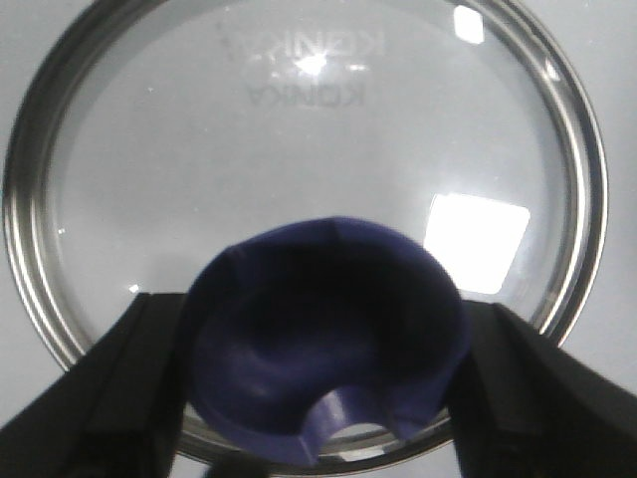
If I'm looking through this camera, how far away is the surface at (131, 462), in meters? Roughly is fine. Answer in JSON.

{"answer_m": 0.07}

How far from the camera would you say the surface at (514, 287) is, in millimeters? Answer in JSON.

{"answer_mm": 166}

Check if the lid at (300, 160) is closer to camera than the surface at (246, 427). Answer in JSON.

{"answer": false}

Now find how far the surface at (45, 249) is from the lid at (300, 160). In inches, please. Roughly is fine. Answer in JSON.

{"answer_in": 3}

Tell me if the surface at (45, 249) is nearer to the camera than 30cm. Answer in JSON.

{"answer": true}

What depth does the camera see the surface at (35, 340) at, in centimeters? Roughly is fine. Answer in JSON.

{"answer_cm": 17}

